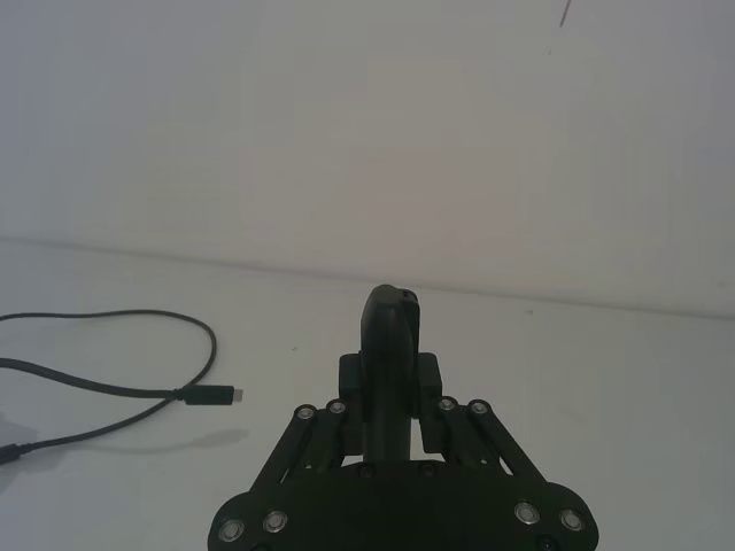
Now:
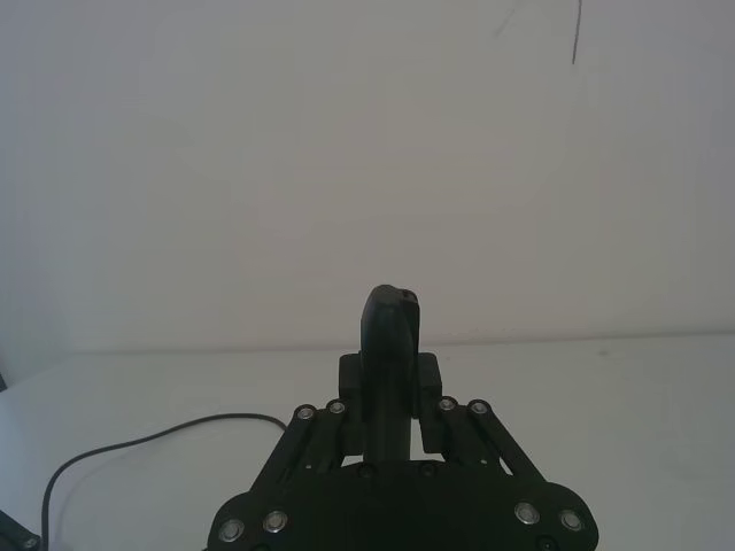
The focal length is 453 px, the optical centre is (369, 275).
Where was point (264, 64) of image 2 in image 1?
out of view
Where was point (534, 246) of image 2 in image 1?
[491, 200]
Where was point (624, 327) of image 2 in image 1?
[556, 291]
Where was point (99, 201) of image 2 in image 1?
[43, 66]
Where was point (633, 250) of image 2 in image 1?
[580, 221]
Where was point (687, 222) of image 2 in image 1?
[633, 202]
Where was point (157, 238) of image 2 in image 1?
[108, 121]
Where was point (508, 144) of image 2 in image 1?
[487, 92]
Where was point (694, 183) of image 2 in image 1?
[648, 166]
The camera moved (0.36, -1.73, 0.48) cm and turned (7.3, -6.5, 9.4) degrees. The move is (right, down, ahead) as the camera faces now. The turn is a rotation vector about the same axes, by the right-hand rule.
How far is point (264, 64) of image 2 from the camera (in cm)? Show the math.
Match in image 1: out of view, so can't triangulate
Depth by eye ≈ 51.7 cm
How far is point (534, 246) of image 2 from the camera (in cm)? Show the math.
Match in image 1: (491, 200)
Lens distortion: small
Without the rotation = (491, 200) rotated by (-7.3, 6.5, -9.4) degrees = (536, 233)
Shift in y = 233 − 246 = -13 px
Pixels from centre = 233 − 275 = -42 px
Depth = (focal length × move down − pixels from centre × move ahead) / shift = (453 × (-1.73) − (-42) × 0.48) / (-13) = (-783.69 − (-20.16)) / (-13) = -763.53 / (-13) = 58.7 cm
